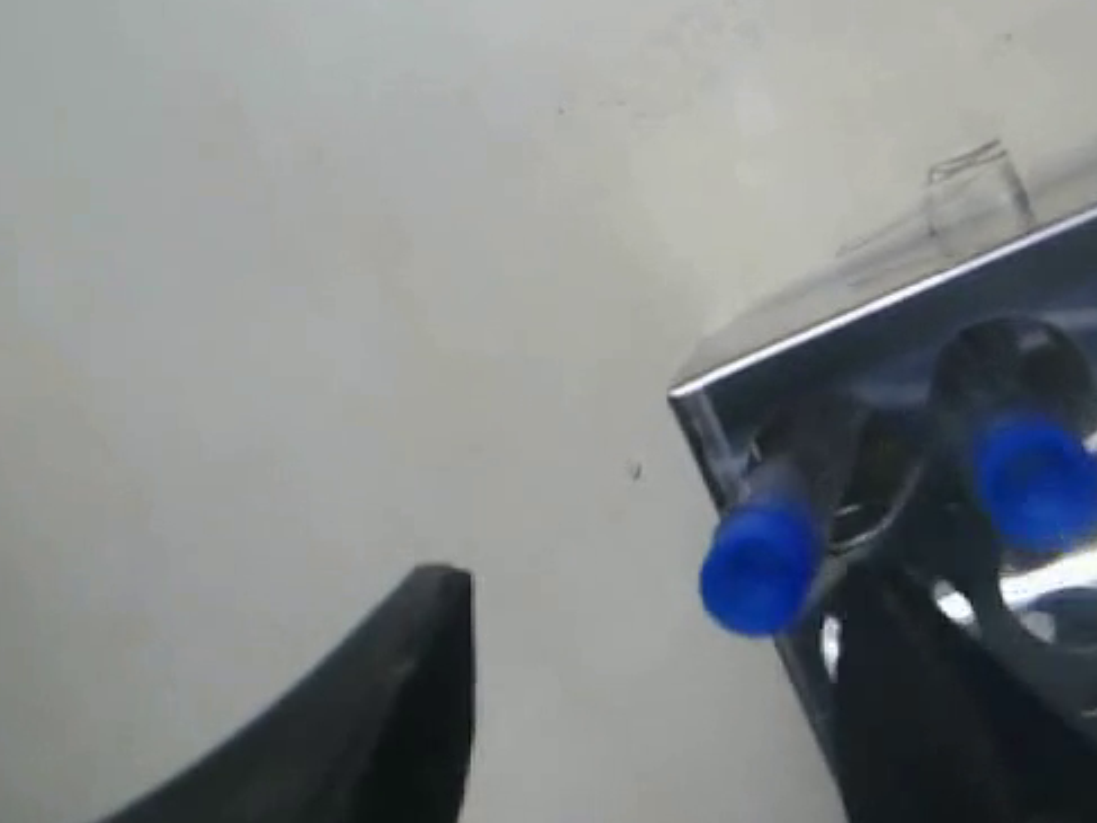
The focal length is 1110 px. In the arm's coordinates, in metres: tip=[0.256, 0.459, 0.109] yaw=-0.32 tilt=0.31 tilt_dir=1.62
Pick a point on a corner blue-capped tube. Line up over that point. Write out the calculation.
Corner blue-capped tube: pixel (757, 564)
Where the gripper would land: (713, 466)
Offset right in the image ≈ 0.010 m
Offset up in the image ≈ 0.012 m (measured in the arm's xy plane; from this camera angle, the point appears below the landing spot)
Image right, in the arm's axes = (cos(yaw), sin(yaw)) = (cos(-0.32), sin(-0.32)) = (0.949, -0.315)
Image up, in the arm's axes = (-sin(yaw), cos(yaw)) = (0.315, 0.949)
Move = offset right × image right + offset up × image up = 0.010 × (0.949, -0.315) + 0.012 × (0.315, 0.949) = (0.013, 0.008) m
Goal = tip + move = (0.256, 0.459) + (0.013, 0.008) = (0.269, 0.467) m
Length of the move = √(0.013² + 0.008²) = 0.015 m
Lined up already (within 0.02 m)? 0.015 < 0.02, so yes
